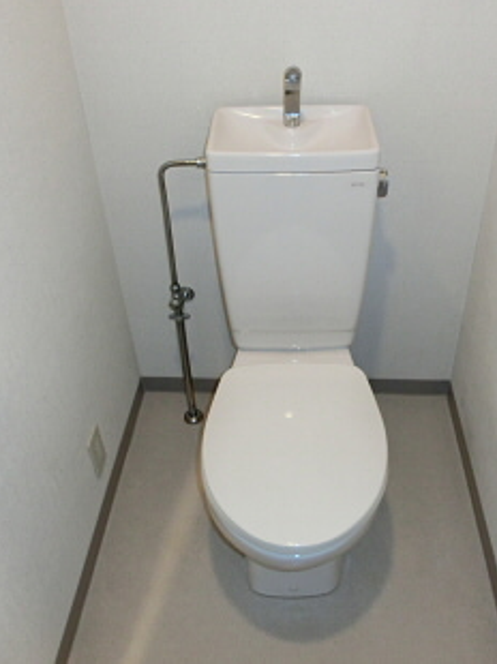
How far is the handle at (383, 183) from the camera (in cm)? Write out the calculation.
Edge pixels: (384, 168), (382, 198)
Physical size ≈ 6.1 cm
Apparent size = √((384 − 382)² + (198 − 168)²) = 30 px
Focal length ≈ 640 px
Distance from the camera = focal length × physical size / apparent size = 640 × 6.1 / 30 = 130.1 cm
